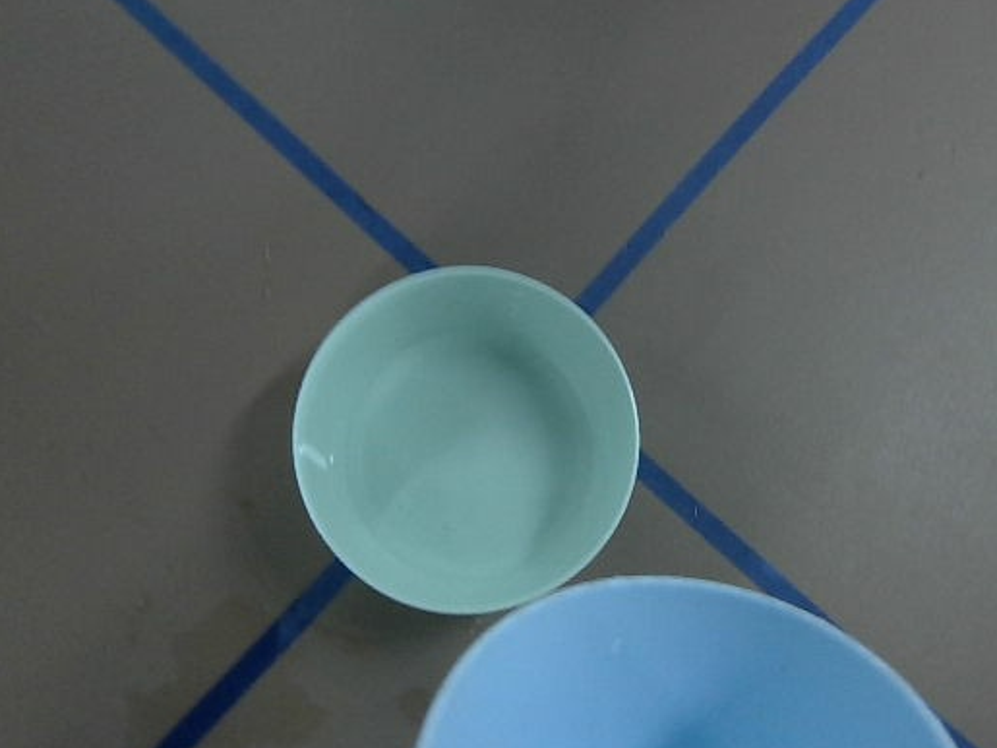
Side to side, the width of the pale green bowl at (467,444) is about 12 cm.
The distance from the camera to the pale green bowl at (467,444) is 36 cm.
